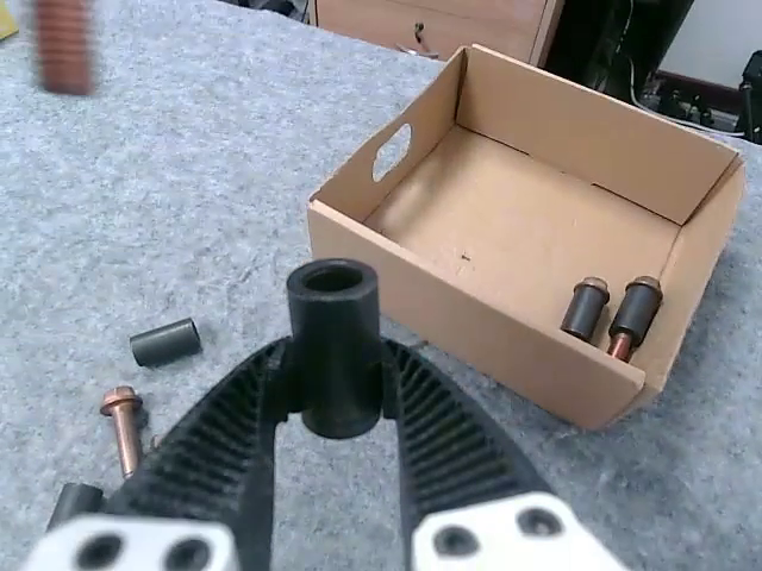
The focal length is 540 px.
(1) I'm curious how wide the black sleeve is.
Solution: About 20mm
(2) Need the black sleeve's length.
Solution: About 44mm
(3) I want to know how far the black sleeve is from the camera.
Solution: About 117mm
